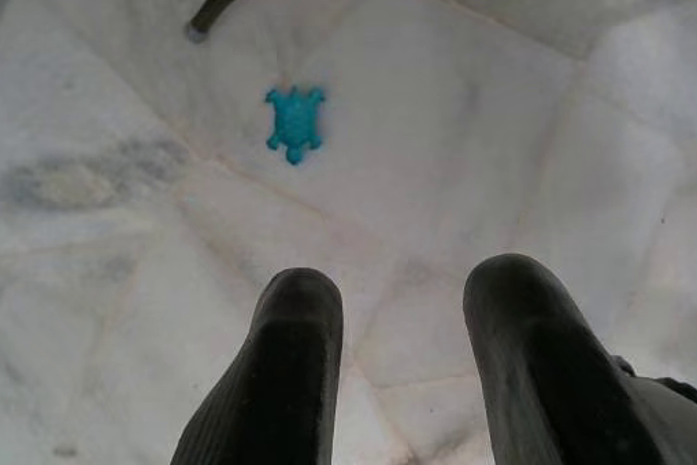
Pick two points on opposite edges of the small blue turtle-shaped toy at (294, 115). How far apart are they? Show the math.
Physical size ≈ 9.3 cm
Edge pixels: (292, 163), (296, 87)
Apparent size = sqrt((296 - 292)^2 + (163 - 87)^2) = 76 px
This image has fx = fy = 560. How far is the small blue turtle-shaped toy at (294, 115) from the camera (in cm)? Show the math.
Depth = focal length * physical size / apparent size = 560 * 9.3 / 76 = 68.5 cm
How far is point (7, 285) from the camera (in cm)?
73.7
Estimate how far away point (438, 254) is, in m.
0.658
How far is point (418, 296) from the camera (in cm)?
66.2
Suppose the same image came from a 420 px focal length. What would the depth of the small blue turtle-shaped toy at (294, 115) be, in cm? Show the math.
Depth = focal length * physical size / apparent size = 420 * 9.3 / 76 = 51.4 cm
